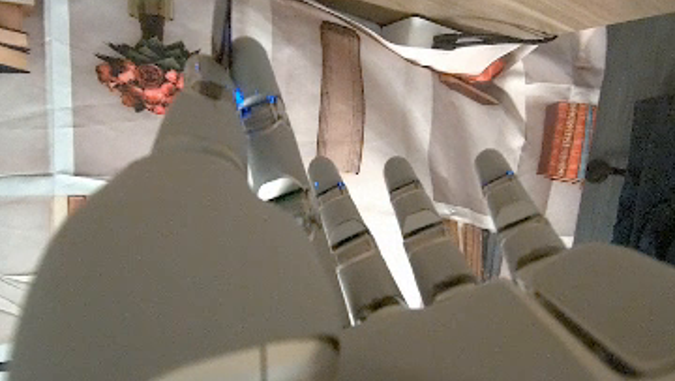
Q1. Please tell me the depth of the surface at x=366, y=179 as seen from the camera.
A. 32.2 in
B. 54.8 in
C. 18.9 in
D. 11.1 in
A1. C

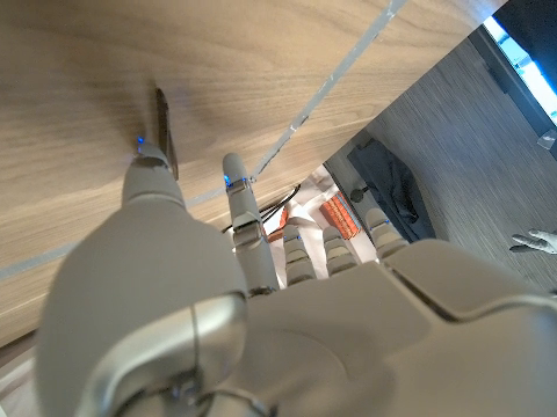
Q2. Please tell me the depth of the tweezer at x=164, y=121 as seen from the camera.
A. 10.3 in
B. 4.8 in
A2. B

